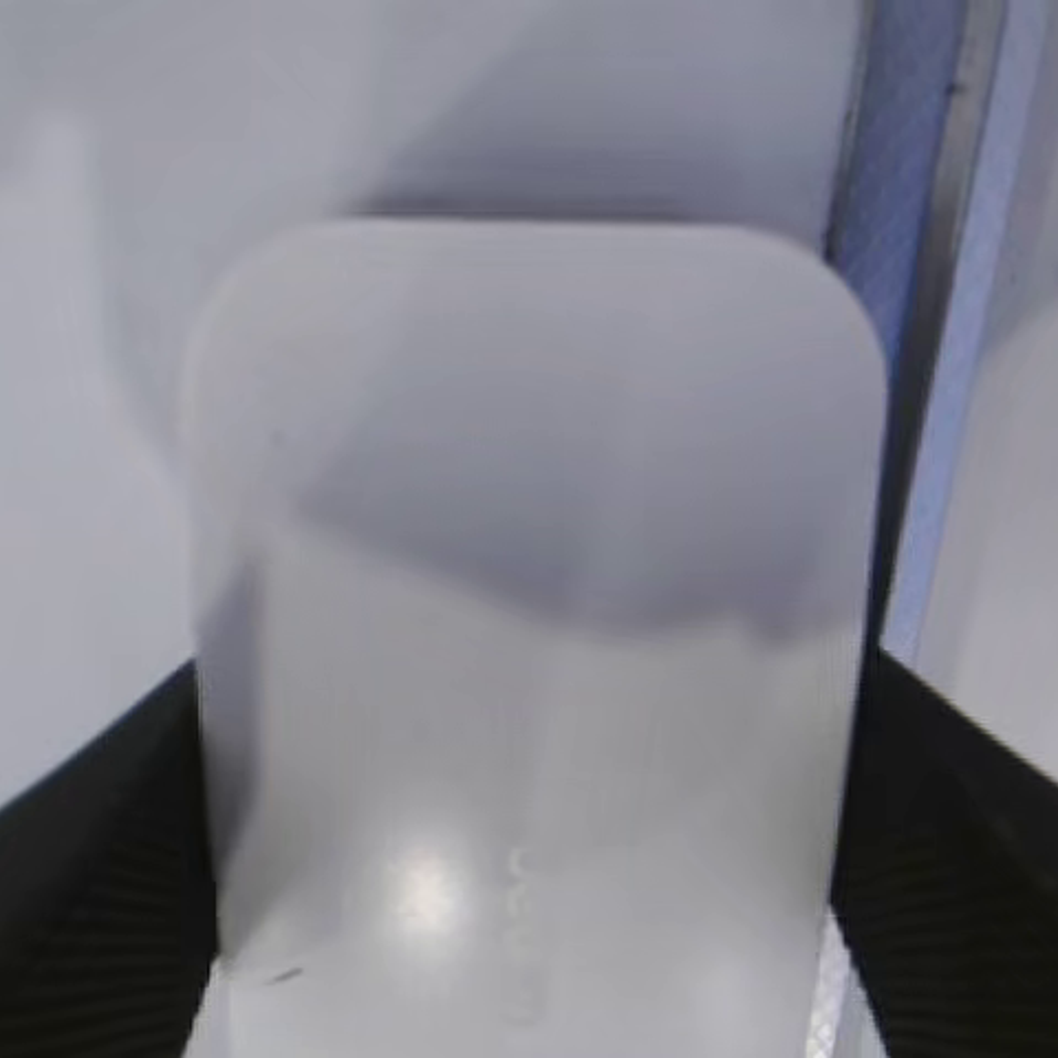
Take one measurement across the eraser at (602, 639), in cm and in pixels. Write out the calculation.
Physical size ≈ 5.9 cm
Endpoints: (201, 639), (860, 639)
Apparent size = 860 - 201 = 659 px
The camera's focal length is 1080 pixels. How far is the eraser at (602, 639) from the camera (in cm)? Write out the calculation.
Distance from the camera = focal length × physical size / apparent size = 1080 × 5.9 / 659 = 9.7 cm
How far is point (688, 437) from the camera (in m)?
0.094
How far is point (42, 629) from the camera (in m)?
0.135
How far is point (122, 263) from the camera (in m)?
0.119
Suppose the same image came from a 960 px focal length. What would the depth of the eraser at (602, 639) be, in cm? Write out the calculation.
Distance from the camera = focal length × physical size / apparent size = 960 × 5.9 / 659 = 8.6 cm
